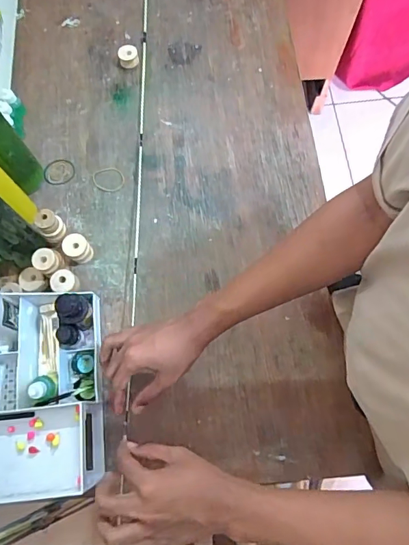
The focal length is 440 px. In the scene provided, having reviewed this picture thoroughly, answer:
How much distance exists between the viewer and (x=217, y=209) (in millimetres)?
655

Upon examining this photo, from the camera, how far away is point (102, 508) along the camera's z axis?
429 mm

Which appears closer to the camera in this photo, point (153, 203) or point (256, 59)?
point (153, 203)

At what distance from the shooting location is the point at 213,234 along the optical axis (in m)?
0.648

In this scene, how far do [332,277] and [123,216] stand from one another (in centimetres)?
34.1

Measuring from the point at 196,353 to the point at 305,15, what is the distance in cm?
102.9

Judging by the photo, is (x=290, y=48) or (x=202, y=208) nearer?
(x=202, y=208)

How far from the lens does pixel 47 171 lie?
2.197ft

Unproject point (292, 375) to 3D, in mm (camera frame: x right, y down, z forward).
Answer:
(114, 129, 588)

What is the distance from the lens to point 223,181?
66.8 centimetres

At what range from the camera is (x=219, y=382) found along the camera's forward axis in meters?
0.588

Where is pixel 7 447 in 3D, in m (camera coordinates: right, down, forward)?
(-0.217, 0.188, 0.491)

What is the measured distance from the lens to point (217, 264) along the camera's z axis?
0.646 m

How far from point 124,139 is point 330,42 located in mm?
839

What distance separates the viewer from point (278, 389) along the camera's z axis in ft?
1.920

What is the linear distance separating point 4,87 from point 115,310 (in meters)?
0.401

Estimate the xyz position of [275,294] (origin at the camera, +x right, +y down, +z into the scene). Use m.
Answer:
(0.074, 0.019, 0.464)

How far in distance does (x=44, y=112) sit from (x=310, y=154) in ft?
1.454

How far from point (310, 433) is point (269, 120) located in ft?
1.532

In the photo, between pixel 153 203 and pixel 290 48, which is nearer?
pixel 153 203

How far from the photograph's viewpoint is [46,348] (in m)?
0.593
